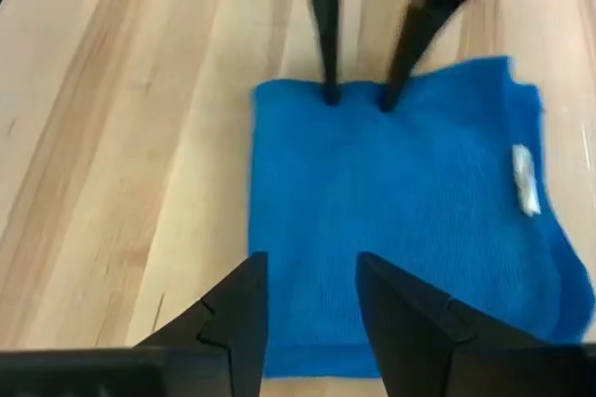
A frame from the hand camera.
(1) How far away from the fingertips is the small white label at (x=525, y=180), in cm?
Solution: 13.5cm in a straight line.
